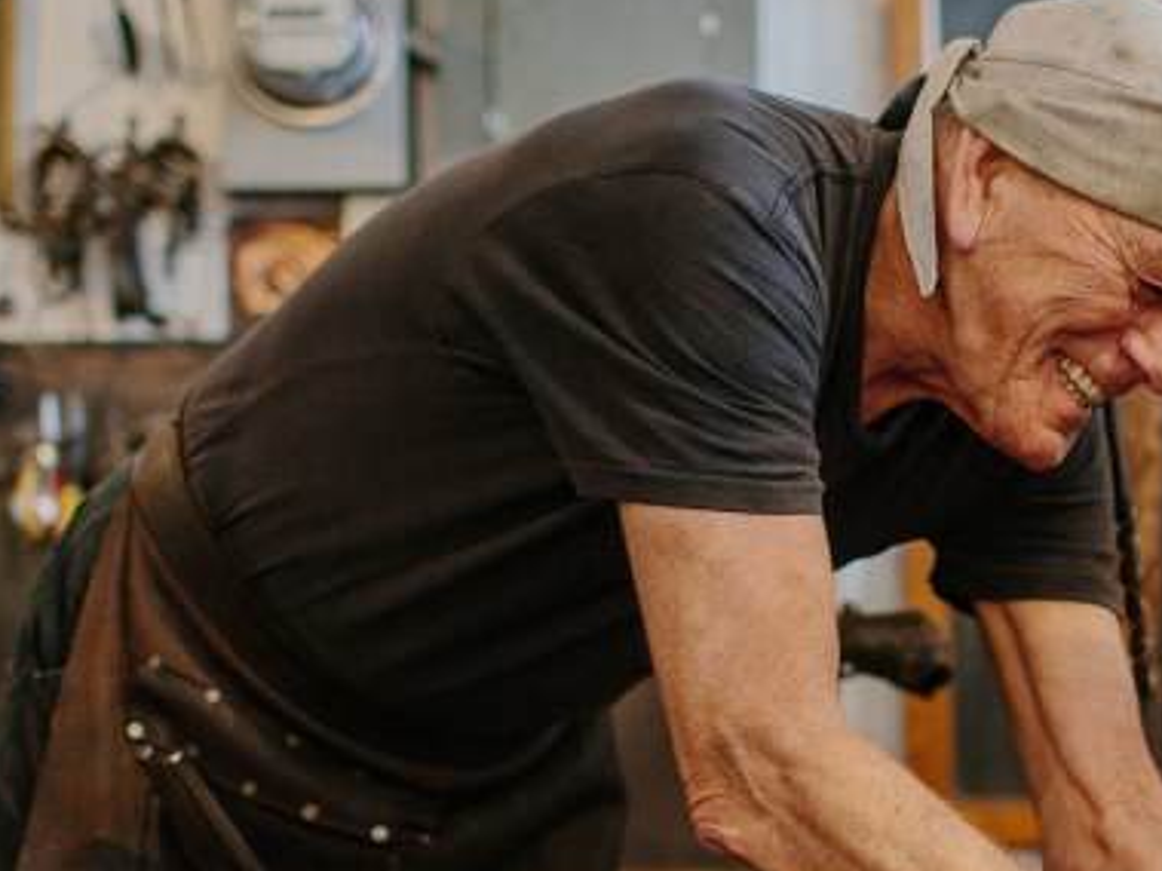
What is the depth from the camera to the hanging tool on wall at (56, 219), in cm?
327.9
